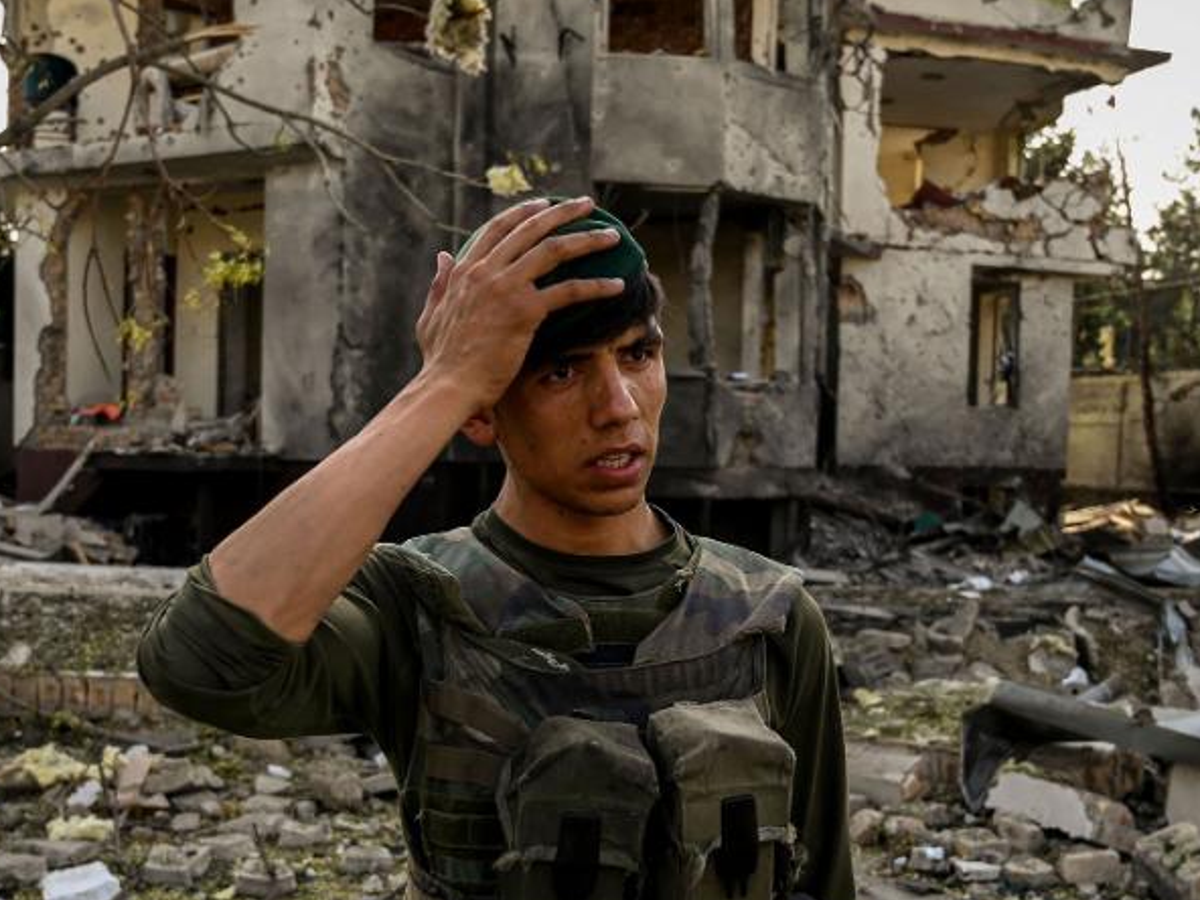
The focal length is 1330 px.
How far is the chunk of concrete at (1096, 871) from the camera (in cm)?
516.4
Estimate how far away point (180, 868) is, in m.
4.797
